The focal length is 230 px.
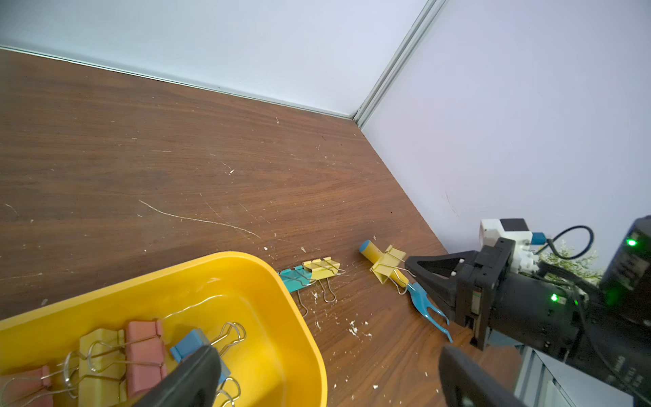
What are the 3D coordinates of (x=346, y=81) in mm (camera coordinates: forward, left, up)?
(595, -55, 334)

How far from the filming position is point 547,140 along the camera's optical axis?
436 mm

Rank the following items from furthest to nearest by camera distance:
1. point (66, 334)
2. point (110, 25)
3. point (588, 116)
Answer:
point (588, 116), point (110, 25), point (66, 334)

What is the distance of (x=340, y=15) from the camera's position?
458 mm

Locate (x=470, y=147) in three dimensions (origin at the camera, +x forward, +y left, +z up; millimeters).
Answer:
(522, -332, 152)

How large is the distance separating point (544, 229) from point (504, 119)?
224 millimetres

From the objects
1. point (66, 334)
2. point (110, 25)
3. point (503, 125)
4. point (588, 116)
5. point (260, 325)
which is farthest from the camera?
point (503, 125)

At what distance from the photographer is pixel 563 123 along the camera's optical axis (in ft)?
1.372

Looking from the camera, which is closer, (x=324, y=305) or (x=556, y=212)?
(x=324, y=305)

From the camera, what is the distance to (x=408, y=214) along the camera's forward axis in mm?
555

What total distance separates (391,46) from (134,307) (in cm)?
69.5

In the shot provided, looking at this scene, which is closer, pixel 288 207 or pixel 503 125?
pixel 288 207

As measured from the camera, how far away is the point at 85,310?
0.497 feet

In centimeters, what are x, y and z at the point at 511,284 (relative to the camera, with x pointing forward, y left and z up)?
(20.5, -16.7, -5.5)

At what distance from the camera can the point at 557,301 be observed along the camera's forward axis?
184 millimetres

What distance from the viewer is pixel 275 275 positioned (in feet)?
0.733

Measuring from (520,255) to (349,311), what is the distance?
209 mm

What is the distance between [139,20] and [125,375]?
1.414ft

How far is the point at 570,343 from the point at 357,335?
0.685 feet

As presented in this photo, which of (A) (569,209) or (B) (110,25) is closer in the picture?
(B) (110,25)

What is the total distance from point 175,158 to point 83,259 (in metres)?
0.157

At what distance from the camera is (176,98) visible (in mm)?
379

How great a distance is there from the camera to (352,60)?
554 millimetres
